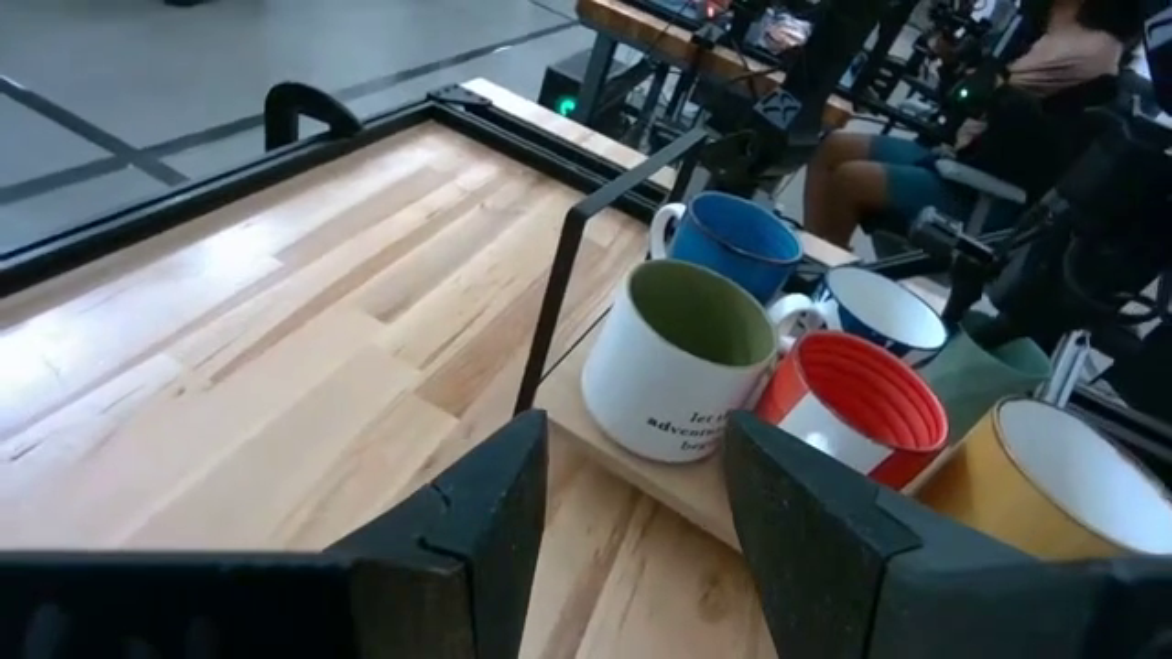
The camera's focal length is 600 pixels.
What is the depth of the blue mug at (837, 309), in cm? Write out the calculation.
True size ≈ 10.9 cm
Opposite edges: (776, 302), (943, 323)
Size in the image = √((943 - 776)² + (323 - 302)²) = 168 px
Distance from the camera = focal length × true size / size in the image = 600 × 10.9 / 168 = 38.9 cm
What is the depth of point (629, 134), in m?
2.59
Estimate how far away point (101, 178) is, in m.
1.77
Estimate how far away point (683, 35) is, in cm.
160.2
